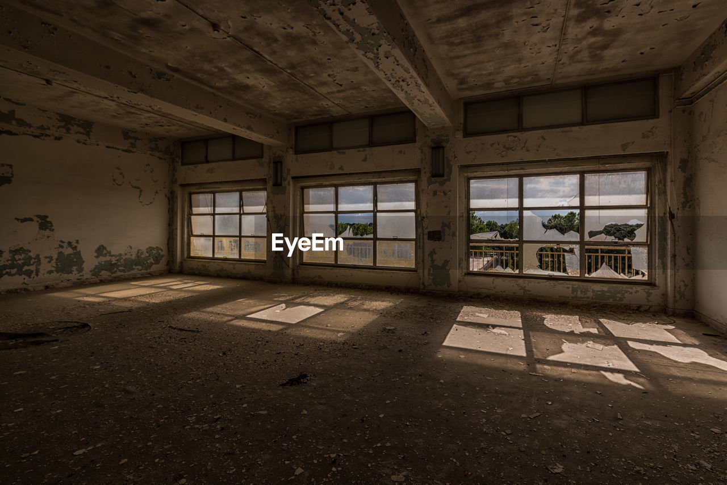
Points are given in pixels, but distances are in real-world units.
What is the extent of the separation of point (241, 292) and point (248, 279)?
143 centimetres

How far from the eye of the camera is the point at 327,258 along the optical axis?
6.50m

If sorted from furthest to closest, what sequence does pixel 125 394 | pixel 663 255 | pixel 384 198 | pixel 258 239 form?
pixel 258 239, pixel 384 198, pixel 663 255, pixel 125 394

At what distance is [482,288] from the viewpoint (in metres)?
5.21

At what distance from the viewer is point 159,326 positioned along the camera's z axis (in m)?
3.68

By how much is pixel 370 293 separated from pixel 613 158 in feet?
13.1

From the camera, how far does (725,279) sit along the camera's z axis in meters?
3.53

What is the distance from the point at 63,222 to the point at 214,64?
4.37 meters

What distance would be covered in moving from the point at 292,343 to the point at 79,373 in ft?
5.24

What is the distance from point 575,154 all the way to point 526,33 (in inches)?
76.9

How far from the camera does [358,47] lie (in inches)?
117

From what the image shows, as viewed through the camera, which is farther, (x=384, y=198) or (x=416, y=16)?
(x=384, y=198)

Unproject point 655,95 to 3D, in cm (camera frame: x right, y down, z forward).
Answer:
(373, -188, 429)

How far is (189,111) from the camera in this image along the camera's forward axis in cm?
469

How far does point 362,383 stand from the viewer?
7.77 ft

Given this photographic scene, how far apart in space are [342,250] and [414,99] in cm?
310

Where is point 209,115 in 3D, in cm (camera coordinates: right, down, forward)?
(-227, -188, 495)

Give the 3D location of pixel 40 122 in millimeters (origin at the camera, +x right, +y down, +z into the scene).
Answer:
(-5382, -2002, 5602)

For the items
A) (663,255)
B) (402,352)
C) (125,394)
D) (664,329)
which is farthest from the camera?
(663,255)

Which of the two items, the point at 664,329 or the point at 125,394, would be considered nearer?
the point at 125,394

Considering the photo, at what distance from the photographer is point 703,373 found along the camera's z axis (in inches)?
100.0

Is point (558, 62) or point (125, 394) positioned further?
point (558, 62)

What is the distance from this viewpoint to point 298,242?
21.8 ft
